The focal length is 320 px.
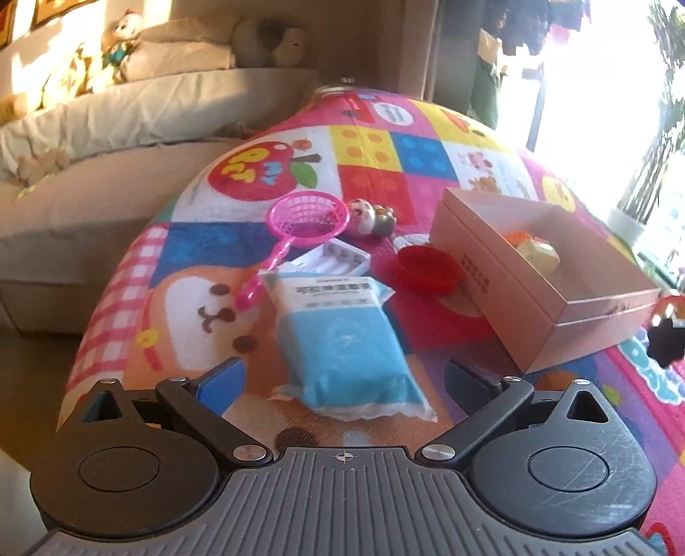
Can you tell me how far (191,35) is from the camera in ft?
2.679

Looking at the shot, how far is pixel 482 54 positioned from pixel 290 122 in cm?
129.3

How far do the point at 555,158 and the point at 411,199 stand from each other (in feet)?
8.389

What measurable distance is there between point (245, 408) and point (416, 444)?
95 millimetres

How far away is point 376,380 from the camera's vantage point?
5.83 inches

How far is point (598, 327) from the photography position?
18.9 cm

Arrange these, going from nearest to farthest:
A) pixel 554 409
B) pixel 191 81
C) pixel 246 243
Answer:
1. pixel 554 409
2. pixel 246 243
3. pixel 191 81

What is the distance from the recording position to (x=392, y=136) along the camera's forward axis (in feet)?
1.471

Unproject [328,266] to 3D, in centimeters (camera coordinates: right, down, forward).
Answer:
(-1.3, -1.4, 27.1)

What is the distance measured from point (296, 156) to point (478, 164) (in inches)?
11.97

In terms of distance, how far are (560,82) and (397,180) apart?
2663 mm

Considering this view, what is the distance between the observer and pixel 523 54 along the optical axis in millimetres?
1334

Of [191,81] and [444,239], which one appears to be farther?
[191,81]

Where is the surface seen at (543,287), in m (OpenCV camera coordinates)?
(0.131, 0.003, 0.181)

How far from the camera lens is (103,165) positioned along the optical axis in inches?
29.39

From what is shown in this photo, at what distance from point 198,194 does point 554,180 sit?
0.654 m

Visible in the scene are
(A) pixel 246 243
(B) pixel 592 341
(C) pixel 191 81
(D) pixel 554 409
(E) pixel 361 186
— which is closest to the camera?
(D) pixel 554 409

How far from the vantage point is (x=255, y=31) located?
0.873 metres

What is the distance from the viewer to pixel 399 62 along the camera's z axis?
75.1cm

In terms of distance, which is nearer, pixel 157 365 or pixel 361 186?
pixel 157 365

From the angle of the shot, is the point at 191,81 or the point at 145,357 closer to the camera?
the point at 145,357

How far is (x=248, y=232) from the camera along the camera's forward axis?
308 millimetres

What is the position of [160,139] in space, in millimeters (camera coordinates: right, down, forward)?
(-653, -511, 924)
